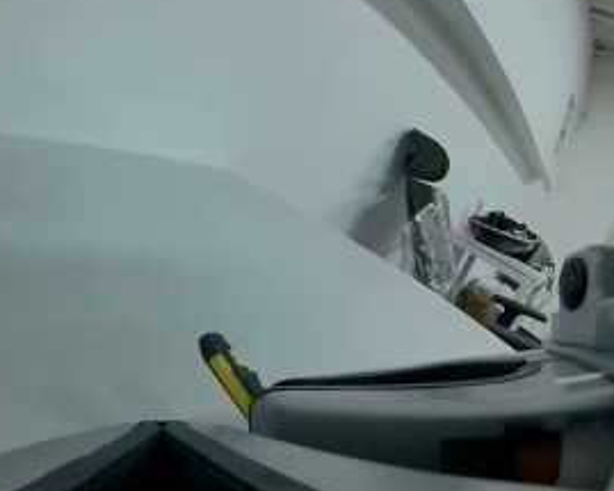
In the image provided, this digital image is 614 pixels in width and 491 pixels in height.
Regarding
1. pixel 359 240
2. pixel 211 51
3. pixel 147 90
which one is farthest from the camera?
pixel 359 240

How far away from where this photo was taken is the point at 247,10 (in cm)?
70.1

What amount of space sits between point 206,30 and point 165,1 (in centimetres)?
11.1

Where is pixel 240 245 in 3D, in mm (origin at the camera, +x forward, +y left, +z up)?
(401, 75, 0)

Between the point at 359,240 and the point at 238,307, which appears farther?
the point at 359,240

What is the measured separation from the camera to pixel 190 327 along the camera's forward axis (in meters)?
0.22

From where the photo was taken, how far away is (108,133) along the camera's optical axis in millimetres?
599

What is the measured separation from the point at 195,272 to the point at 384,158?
1.16 m

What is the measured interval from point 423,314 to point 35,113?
0.71m

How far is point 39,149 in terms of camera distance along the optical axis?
0.43 meters

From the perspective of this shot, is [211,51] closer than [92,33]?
No

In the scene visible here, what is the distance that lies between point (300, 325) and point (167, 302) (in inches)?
4.46

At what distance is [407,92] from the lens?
1256mm

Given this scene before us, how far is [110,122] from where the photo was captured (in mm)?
592

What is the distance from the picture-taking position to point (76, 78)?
506 millimetres

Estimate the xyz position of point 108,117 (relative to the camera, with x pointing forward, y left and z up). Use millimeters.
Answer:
(585, 376, 268)

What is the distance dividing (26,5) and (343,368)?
0.71 meters

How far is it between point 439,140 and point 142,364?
1.65 m

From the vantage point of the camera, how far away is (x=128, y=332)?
186 millimetres

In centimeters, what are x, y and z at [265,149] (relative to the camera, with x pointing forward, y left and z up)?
(92.1, 10.0, 25.7)

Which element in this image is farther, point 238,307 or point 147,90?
point 147,90

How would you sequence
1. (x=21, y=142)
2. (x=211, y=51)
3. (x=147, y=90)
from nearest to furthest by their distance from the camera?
(x=21, y=142), (x=147, y=90), (x=211, y=51)

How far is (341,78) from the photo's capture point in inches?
39.28
